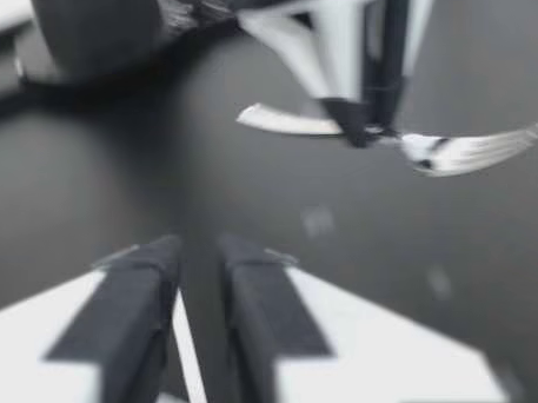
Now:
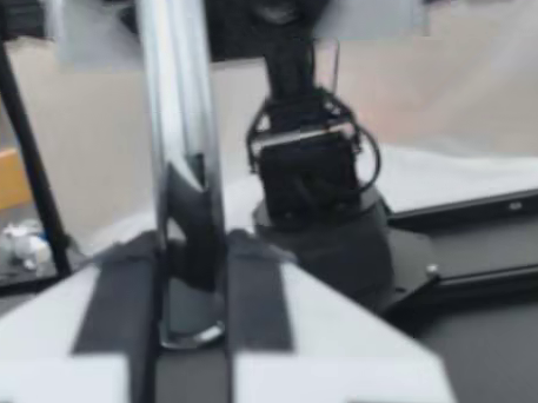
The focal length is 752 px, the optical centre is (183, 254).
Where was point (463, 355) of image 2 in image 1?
[228, 77]
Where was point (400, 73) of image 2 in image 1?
out of view
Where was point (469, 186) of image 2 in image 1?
out of view
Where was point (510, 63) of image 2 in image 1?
out of view
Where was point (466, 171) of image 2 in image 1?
out of view
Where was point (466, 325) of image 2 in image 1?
[229, 54]
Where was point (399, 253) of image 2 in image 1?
[167, 6]
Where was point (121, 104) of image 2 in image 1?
out of view
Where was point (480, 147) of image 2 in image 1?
out of view
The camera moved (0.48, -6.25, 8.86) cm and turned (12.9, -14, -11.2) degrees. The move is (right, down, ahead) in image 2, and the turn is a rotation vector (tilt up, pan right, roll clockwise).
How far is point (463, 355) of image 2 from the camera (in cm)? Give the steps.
Same point in image 1: (228, 77)
Lens distortion: small
Corrected for the turn = (228, 77) rotated by (-12.9, 14, 11.2) degrees = (433, 276)
Shift in y = 276 - 355 = -79 px
Pixels from centre = 276 - 254 = 22 px
Depth = (focal length * move down - pixels from centre * move ahead) / shift = (752 * (-6.25) - 22 * 8.86) / (-79) = (-4700 - 194.92) / (-79) = -4894.92 / (-79) = 62.0 cm
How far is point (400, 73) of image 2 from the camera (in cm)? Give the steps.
Same point in image 1: out of view, so can't triangulate
Depth by eye: about 99.1 cm
